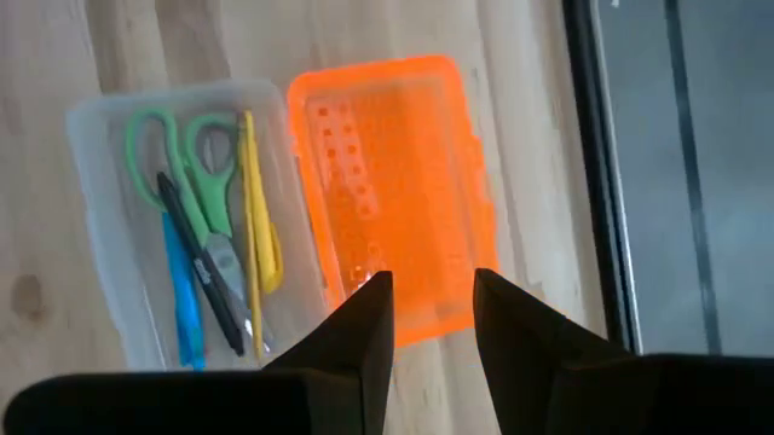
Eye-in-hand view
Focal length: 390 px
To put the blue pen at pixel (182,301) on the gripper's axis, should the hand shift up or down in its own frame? down
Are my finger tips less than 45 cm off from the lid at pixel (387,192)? Yes.
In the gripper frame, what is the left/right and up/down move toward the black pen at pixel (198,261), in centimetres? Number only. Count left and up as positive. 14.8, -6.9
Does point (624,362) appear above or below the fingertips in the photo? Below.
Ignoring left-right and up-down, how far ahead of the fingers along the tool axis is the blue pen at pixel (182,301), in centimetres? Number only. 14.1
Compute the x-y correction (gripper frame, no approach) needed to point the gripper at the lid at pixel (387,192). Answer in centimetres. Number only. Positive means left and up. 1.7, -4.0
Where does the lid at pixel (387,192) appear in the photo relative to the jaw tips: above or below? Above.
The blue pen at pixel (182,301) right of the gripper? No.
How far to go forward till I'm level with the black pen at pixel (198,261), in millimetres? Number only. 148
